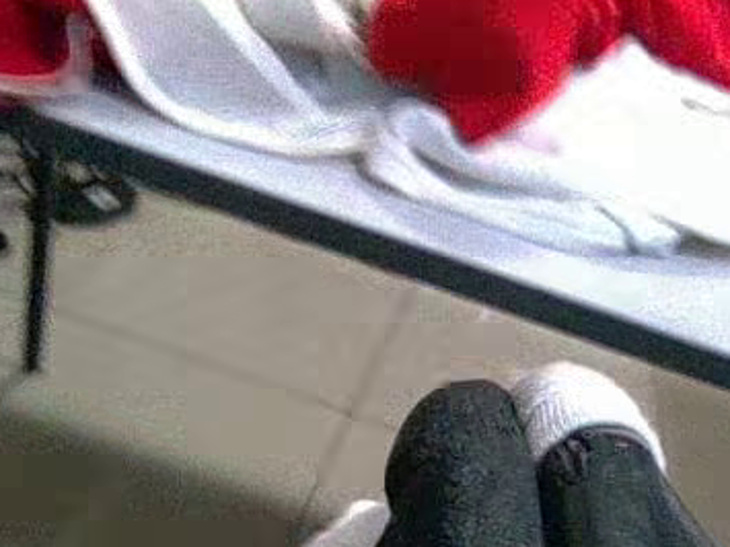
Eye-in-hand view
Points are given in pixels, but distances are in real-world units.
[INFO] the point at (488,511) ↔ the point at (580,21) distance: 14 inches
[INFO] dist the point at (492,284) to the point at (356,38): 5 inches
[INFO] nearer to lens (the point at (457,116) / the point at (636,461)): the point at (636,461)
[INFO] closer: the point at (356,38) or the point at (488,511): the point at (488,511)
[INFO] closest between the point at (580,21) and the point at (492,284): the point at (492,284)
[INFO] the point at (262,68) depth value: 15 inches
